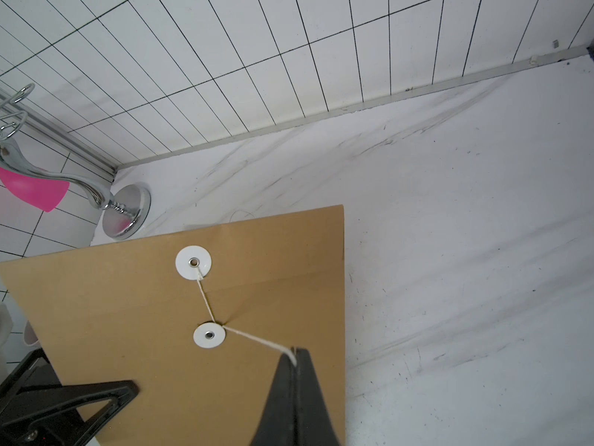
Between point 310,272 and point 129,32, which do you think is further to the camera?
point 129,32

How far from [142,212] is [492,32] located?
0.796 meters

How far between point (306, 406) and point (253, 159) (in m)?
0.569

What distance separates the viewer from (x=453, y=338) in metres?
0.334

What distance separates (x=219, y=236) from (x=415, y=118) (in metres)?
0.470

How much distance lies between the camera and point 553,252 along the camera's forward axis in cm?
33.4

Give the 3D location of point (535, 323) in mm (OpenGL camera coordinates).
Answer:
(296, -116, -313)

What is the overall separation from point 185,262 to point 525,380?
396 mm

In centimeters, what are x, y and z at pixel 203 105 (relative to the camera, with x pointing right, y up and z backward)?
(-21.8, 25.3, -57.7)

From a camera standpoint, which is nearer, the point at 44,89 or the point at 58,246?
the point at 44,89

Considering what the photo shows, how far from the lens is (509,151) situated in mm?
404

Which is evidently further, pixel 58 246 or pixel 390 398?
pixel 58 246

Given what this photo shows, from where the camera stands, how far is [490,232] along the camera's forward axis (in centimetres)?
36.8

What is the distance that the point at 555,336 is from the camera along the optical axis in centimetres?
30.2

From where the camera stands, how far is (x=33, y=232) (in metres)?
0.640

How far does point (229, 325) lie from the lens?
0.198 meters

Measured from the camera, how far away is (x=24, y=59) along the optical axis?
0.514 m
